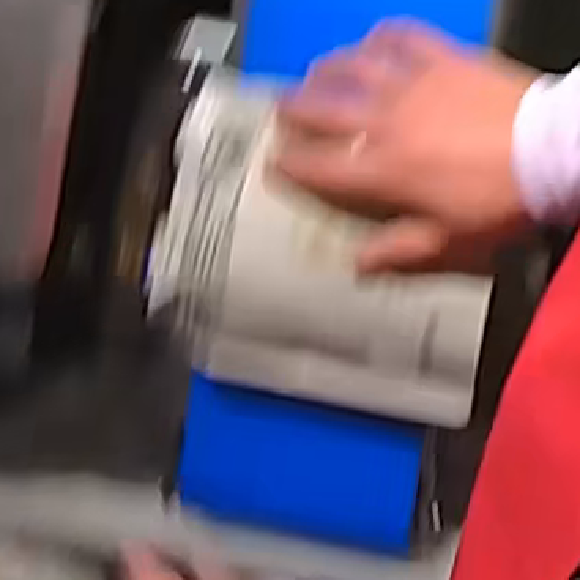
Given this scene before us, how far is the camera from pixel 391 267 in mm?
516

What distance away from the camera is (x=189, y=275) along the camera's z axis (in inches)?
21.70

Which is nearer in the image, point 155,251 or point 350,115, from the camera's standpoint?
point 350,115

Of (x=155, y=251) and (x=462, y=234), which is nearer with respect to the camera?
(x=462, y=234)

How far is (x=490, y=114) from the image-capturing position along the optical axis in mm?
487

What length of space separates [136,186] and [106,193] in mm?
25

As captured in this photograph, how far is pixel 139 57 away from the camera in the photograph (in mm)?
573

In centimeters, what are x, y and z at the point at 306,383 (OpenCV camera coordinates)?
(1.0, 4.9, 56.7)

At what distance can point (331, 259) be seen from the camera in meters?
0.52

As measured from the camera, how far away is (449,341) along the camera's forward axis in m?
0.52

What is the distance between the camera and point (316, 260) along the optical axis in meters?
0.53

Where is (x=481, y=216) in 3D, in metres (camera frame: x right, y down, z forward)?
(0.093, -0.035, 0.498)

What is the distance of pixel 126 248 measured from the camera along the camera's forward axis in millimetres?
596

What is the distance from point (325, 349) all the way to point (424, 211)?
99 mm

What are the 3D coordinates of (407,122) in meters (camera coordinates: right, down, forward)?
(0.055, -0.080, 0.485)

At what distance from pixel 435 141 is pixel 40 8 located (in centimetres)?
19.8

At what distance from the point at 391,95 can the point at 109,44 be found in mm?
157

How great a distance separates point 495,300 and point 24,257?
0.23 meters

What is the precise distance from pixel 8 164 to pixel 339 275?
0.547ft

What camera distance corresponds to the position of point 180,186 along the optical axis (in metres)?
0.55
